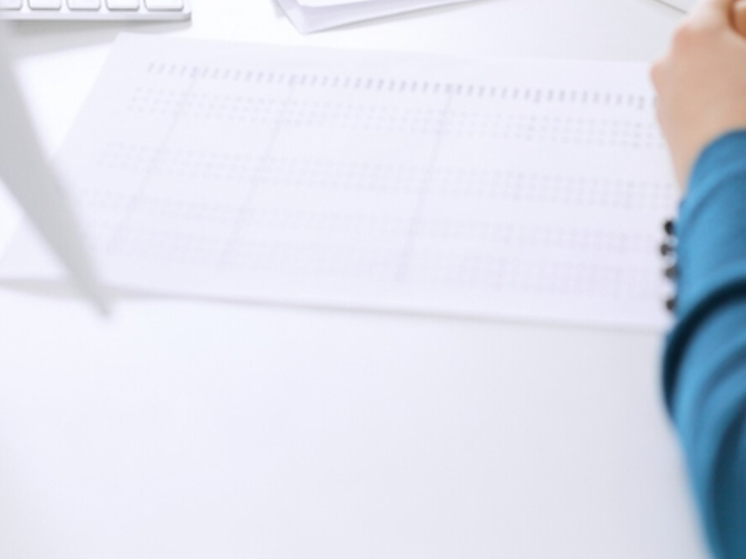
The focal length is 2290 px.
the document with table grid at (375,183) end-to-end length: 249 mm
